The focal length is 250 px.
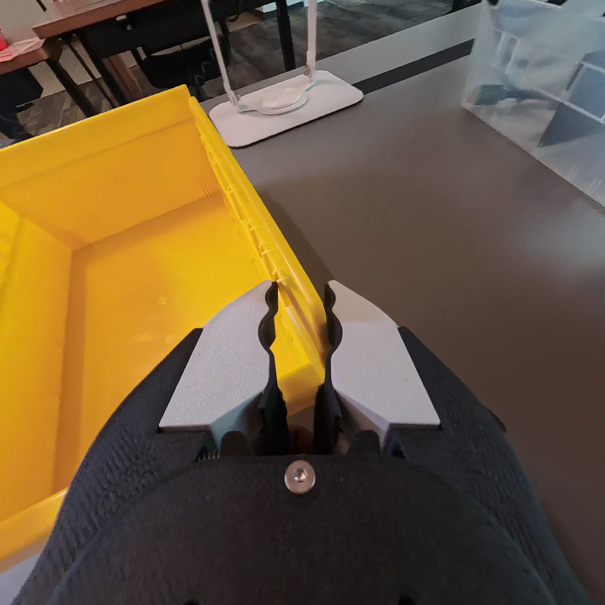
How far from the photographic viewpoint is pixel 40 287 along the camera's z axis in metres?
0.23

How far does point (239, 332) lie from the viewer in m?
0.09

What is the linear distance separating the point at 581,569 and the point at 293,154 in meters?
0.41

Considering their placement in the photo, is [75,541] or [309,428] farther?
[309,428]

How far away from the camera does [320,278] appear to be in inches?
8.96

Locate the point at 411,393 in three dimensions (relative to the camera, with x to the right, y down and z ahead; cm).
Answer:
(3.0, 2.5, 7.0)

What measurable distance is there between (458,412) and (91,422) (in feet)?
0.78

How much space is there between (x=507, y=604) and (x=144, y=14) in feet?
5.90

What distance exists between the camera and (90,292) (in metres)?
0.26

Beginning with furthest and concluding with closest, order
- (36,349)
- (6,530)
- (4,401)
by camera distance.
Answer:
(36,349) → (4,401) → (6,530)

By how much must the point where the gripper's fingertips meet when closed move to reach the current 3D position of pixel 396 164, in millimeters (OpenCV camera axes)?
(110, -150, 151)

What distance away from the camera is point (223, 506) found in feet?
0.15

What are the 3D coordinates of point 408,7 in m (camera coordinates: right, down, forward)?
(1.139, -3.175, 2.734)

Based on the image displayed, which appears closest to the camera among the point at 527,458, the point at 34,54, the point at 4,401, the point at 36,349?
the point at 527,458

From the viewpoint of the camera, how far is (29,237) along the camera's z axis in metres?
0.25

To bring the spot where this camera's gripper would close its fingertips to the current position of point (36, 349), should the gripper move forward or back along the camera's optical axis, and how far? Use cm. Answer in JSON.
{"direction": "forward", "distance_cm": 5.6}

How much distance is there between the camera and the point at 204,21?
1183mm

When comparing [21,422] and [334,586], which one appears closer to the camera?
[334,586]

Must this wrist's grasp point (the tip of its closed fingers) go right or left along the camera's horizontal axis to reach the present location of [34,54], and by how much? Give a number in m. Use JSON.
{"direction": "left", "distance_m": 1.050}

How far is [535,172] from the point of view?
25.6cm

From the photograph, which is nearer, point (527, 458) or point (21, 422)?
point (527, 458)

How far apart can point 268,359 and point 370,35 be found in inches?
144.04

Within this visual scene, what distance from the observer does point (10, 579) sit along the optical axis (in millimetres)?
147

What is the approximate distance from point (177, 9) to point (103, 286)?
1.57 metres

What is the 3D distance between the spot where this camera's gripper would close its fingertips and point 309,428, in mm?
94

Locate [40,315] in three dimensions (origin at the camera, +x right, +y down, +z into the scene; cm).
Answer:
(-22.5, 1.1, 21.8)

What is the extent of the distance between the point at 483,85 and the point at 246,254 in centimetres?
33.8
